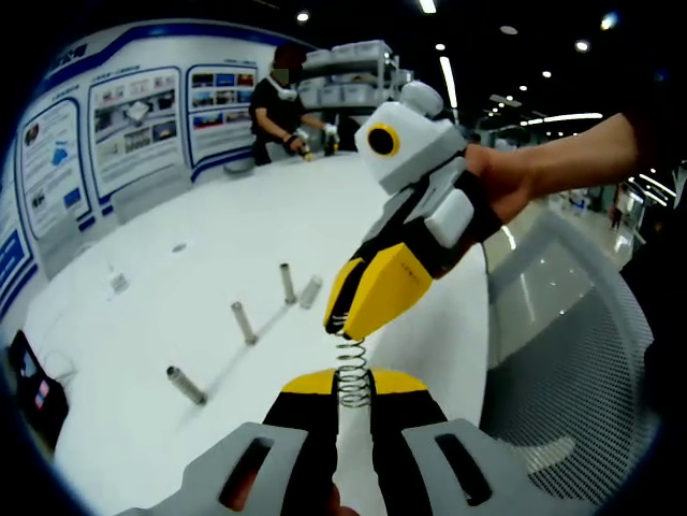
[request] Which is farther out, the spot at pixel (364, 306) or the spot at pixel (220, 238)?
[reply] the spot at pixel (220, 238)
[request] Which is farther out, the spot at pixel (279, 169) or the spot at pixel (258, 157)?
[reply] the spot at pixel (258, 157)
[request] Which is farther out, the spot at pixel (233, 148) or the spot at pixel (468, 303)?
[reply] the spot at pixel (233, 148)
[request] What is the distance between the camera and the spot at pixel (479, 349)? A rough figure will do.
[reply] 9 inches
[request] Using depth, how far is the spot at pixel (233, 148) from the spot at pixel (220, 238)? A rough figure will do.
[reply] 89 inches
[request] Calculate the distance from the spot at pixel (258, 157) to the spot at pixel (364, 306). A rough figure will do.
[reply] 61 inches
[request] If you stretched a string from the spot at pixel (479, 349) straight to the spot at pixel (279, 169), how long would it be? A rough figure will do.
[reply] 46 inches
